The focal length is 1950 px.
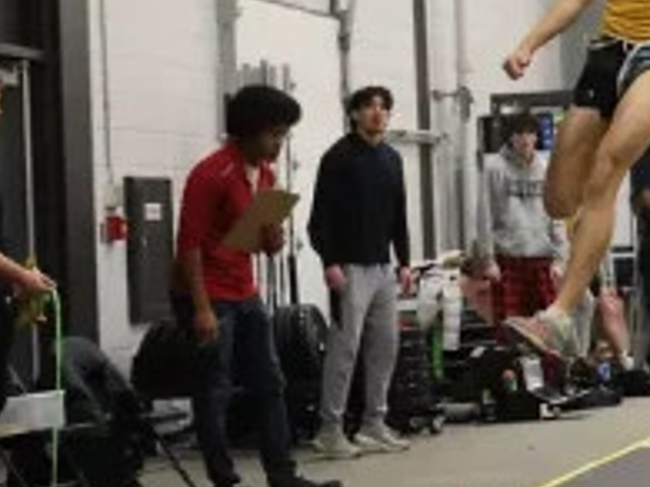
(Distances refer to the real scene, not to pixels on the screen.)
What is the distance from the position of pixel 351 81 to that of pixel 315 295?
1.35 m

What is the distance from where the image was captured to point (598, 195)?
546 cm

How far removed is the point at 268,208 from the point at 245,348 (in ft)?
1.70

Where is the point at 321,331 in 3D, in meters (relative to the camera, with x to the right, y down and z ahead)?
(-0.01, 0.41, 9.29)

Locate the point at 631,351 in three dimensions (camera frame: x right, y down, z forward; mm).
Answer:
(1969, 704, 12527)

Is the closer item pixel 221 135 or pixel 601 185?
pixel 601 185

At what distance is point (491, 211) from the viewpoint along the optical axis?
10.4 m

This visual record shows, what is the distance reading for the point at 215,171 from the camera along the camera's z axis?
22.8 feet

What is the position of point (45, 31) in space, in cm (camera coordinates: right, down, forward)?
(-123, -94, 882)

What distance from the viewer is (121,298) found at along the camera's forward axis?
9278mm

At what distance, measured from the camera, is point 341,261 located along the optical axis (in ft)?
28.0

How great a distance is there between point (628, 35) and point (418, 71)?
266 inches

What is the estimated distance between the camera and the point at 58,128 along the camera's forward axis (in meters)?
8.82

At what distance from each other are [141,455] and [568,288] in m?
2.38

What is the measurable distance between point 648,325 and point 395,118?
204cm

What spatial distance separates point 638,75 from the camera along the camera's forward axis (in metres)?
5.52

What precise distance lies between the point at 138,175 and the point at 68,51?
0.81m

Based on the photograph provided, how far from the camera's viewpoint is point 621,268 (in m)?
13.9

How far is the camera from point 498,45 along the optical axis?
13458 mm
